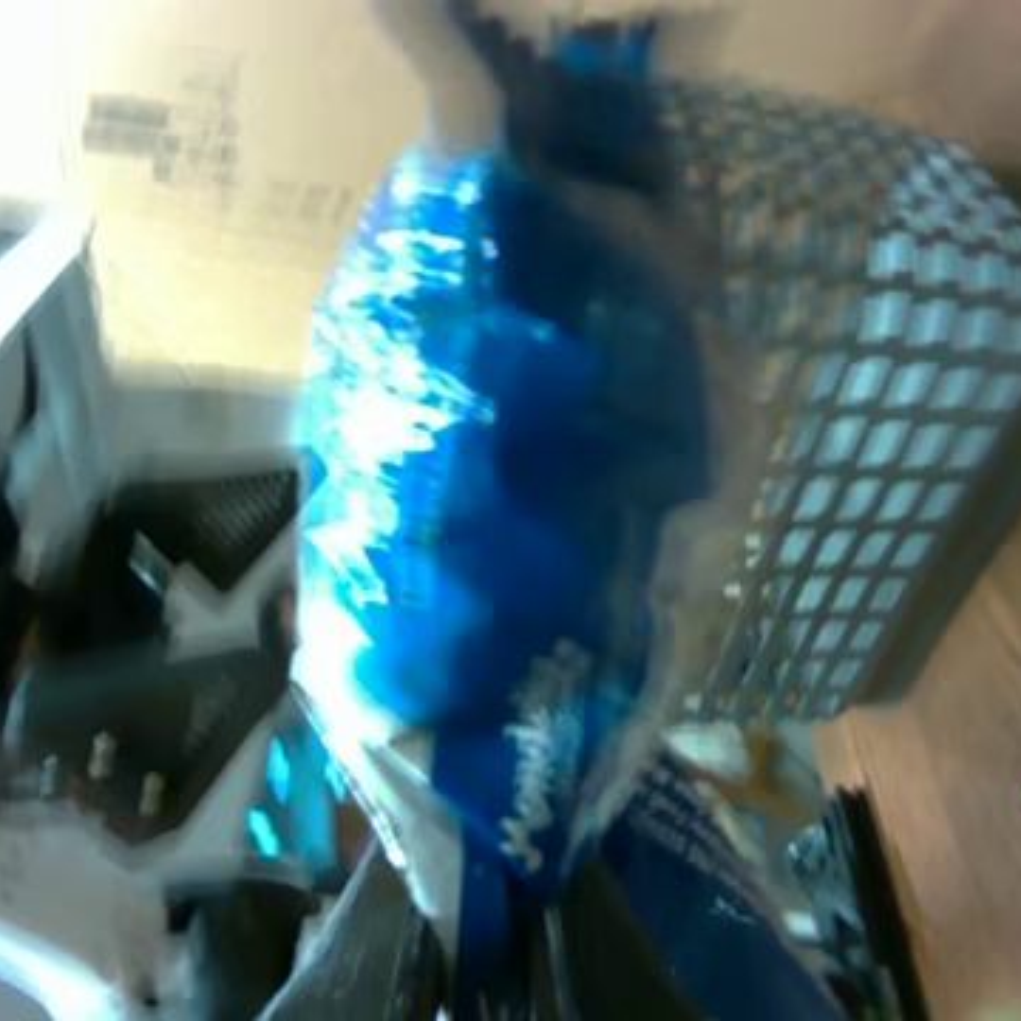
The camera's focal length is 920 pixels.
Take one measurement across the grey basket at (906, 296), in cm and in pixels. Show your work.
Physical span ≈ 33.1 cm
Edges: (883, 123), (899, 690)
Apparent span = √((899 - 883)² + (690 - 123)²) = 567 px
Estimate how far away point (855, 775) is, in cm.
63.4
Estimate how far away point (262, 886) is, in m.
0.52
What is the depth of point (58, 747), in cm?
25.8
